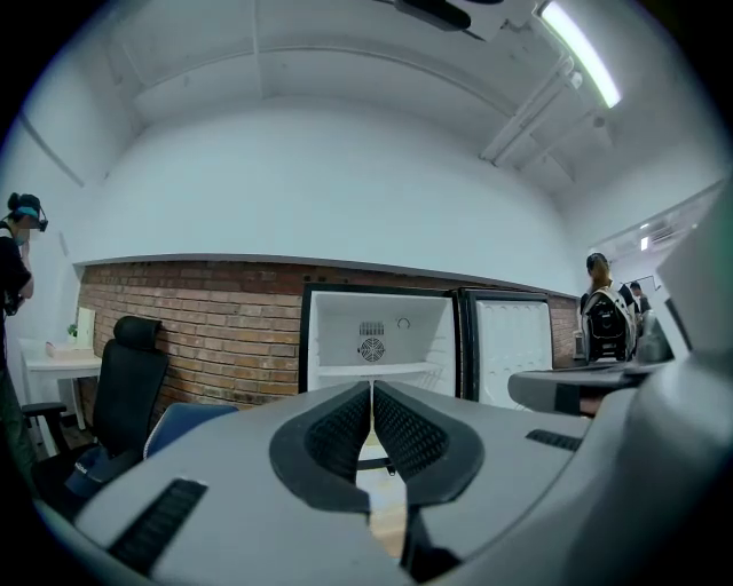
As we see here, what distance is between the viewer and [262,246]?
0.69 meters

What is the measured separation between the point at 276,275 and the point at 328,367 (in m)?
0.58

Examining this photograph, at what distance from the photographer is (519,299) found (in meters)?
0.46

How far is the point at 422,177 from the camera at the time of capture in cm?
101.1

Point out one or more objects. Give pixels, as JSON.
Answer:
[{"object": "person", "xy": [18, 247]}]

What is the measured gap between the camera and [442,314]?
1.615ft

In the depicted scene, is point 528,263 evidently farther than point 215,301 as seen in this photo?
Yes

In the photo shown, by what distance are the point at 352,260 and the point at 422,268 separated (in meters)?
0.35

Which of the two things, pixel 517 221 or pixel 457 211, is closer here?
pixel 457 211

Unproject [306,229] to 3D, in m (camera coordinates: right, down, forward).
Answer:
(-0.292, -0.306, 0.757)

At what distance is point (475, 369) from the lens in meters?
0.38

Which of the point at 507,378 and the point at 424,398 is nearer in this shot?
the point at 424,398

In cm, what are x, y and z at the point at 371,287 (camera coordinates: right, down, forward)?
(0.8, -1.8, 44.1)

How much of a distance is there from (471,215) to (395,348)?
1.06 meters

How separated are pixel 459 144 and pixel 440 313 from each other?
1.86m

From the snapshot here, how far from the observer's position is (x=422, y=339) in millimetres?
604

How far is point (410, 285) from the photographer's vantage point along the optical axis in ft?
3.12

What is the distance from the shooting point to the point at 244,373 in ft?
2.23
